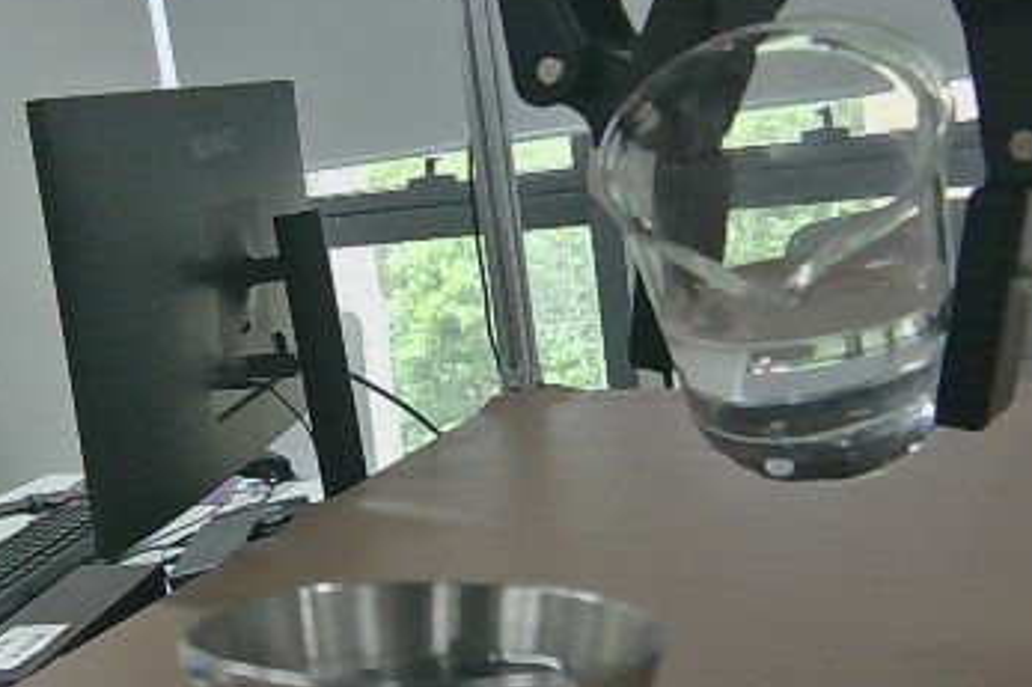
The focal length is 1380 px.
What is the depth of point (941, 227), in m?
0.208
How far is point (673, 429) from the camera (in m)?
1.188
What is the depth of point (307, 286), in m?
1.152
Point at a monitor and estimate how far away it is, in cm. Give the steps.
Location: (194, 295)
Opposite edges: (161, 89), (226, 476)
Apparent span = √((226 - 161)² + (476 - 89)²) = 392 px
True span ≈ 31.4 cm
Depth = focal length × true span / apparent span = 1380 × 31.4 / 392 = 110.5 cm
